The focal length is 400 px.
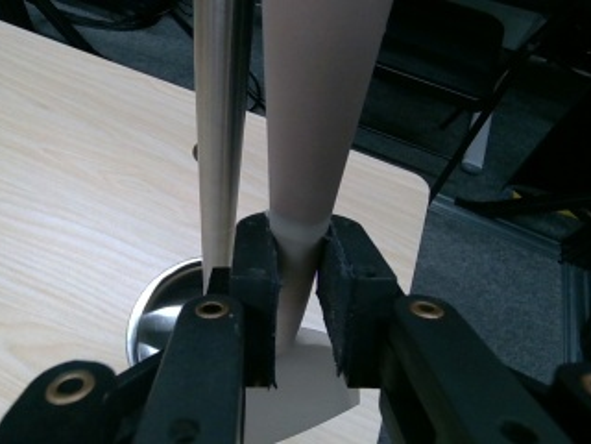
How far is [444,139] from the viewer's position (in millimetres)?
1460

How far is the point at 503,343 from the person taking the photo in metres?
1.08

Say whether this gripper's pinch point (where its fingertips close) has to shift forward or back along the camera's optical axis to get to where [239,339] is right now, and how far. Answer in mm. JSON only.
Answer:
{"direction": "back", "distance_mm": 48}

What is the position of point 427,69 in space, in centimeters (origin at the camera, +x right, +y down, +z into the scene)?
(31.6, -36.8, 99.5)

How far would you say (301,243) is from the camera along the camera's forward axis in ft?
0.30

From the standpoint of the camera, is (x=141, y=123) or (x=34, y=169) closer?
(x=34, y=169)

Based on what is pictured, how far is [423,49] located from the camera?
103.7 centimetres

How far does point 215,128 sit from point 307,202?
79 millimetres

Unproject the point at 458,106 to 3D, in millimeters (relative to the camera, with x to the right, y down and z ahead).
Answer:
(397, -283, 1018)

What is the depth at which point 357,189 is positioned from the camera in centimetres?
46.9

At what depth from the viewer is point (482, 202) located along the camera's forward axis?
128.5cm

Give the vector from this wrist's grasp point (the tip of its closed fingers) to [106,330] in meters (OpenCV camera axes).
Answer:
(-0.160, 0.086, 0.217)

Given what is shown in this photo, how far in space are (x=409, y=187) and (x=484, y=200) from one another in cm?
97.3

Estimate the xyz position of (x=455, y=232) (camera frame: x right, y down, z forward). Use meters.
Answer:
(0.475, 0.030, 1.249)

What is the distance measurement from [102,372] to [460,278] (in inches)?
47.72

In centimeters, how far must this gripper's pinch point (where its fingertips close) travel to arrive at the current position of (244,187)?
33.8

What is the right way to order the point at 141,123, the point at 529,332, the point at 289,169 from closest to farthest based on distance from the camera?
the point at 289,169 → the point at 141,123 → the point at 529,332

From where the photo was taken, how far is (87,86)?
49.0cm

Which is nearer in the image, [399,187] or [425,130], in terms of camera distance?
[399,187]

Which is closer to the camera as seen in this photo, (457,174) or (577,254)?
(577,254)

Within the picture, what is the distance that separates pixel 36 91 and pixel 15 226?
203 mm

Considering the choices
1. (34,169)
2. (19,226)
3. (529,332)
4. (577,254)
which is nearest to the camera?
(19,226)

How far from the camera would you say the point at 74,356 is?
31.3cm

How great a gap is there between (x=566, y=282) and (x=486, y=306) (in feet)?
0.92

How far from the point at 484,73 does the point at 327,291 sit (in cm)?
109.4

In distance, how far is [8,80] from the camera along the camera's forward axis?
0.47 meters

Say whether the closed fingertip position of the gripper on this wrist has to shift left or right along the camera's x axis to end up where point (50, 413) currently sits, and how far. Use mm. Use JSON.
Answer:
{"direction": "left", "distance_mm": 31}
